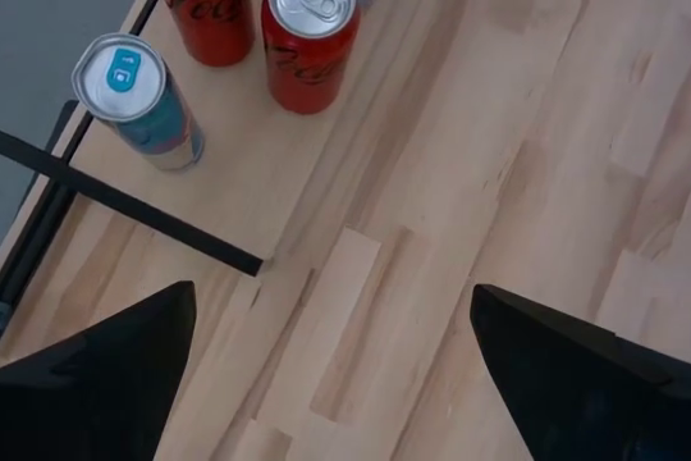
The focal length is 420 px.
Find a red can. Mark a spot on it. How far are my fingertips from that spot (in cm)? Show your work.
Where the fingertips would meet: at (346, 307), depth: about 11.0 cm
Red can: at (309, 26), depth: about 25.2 cm
Forward = object depth - fingertip depth = 25.2 - 11.0 = 14.2 cm
Right of the fingertips: about -0.9 cm
Down from the fingertips: about -14.6 cm
Total distance = sqrt(forward^2 + right^2 + down^2) = sqrt(14.2^2 + (-0.9)^2 + (-14.6)^2) = 20.4 cm
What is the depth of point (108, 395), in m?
0.06
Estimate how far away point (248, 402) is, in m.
0.40
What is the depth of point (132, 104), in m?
0.23
